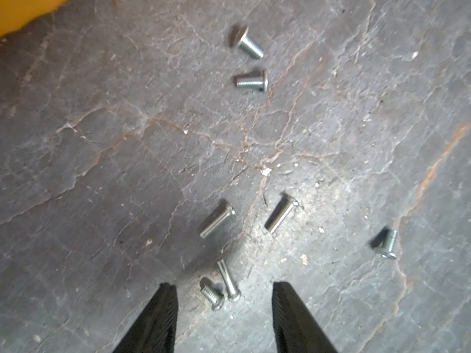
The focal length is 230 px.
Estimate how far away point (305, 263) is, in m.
0.13
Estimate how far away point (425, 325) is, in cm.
14.9
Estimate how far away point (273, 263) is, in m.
0.13
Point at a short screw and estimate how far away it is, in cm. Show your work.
Location: (384, 249)
Endpoints: (384, 257), (386, 232)
Size in the image = √((386 - 384)² + (257 - 232)²) = 25 px
True size ≈ 1.5 cm
Distance from the camera = focal length · true size / size in the image = 230 · 1.5 / 25 = 13.8 cm
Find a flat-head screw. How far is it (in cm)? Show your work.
Location: (250, 81)
Endpoints: (236, 81), (267, 81)
Size in the image = 267 - 236 = 31 px
True size ≈ 1.6 cm
Distance from the camera = focal length · true size / size in the image = 230 · 1.6 / 31 = 11.9 cm
